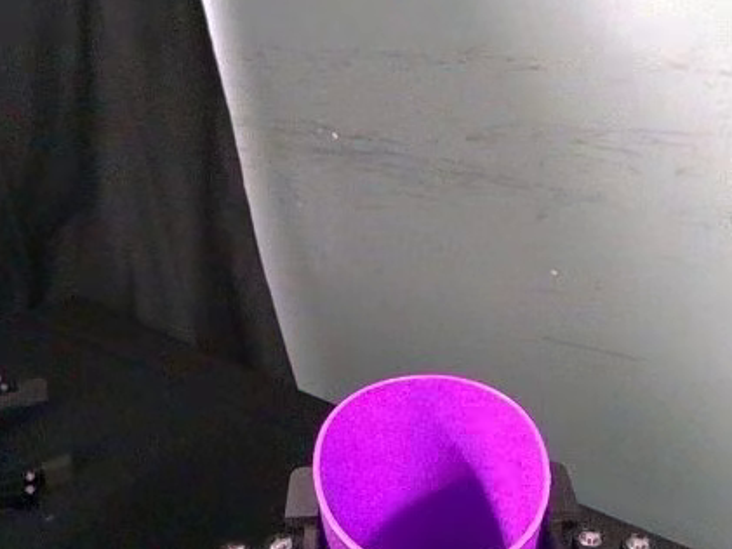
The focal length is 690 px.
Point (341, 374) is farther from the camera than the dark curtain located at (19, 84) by 271 mm.
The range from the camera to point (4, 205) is 878 mm.
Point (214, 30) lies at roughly 989 mm from the camera.
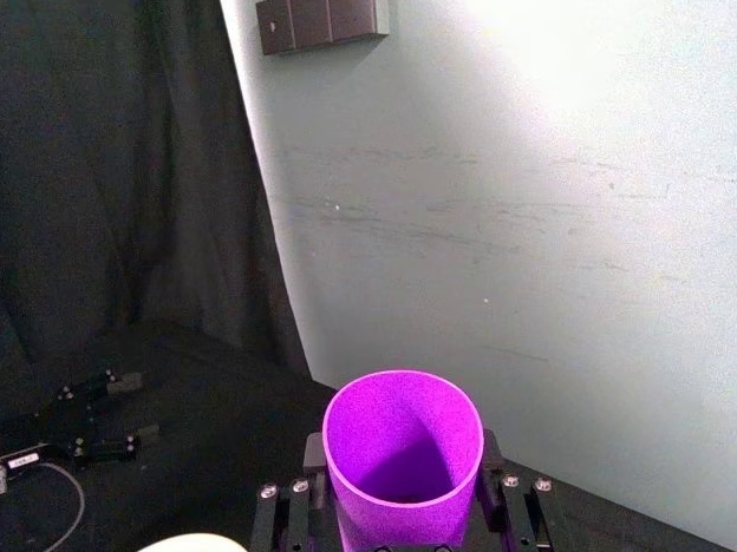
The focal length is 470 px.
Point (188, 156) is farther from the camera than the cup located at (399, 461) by 755 mm.
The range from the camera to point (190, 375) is 726 mm.
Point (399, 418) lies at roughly 164 mm from the camera.
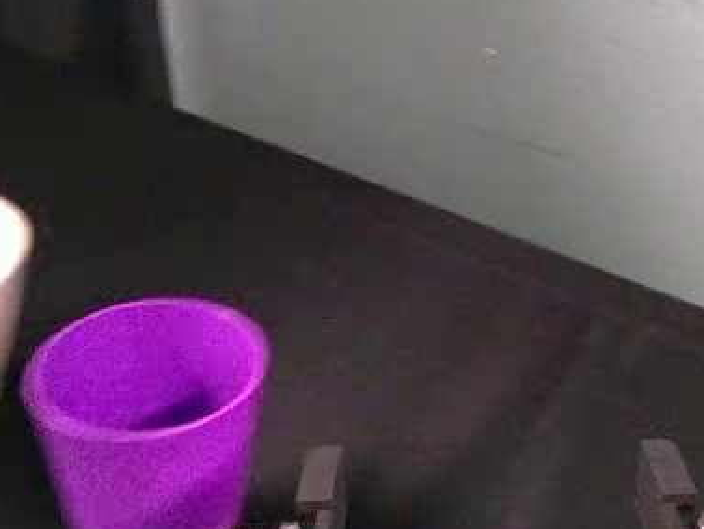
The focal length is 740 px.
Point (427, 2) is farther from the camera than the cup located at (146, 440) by 571 mm.
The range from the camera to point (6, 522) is 284 mm.
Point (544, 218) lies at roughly 795 mm from the camera.
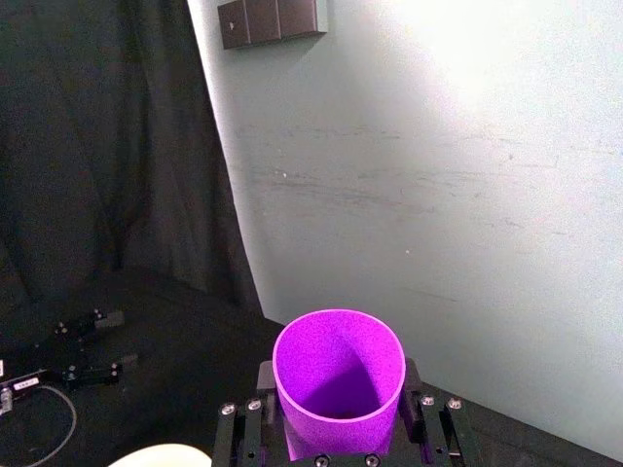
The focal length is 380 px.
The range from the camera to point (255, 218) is 1048 mm.
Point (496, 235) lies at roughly 674 mm from the camera.
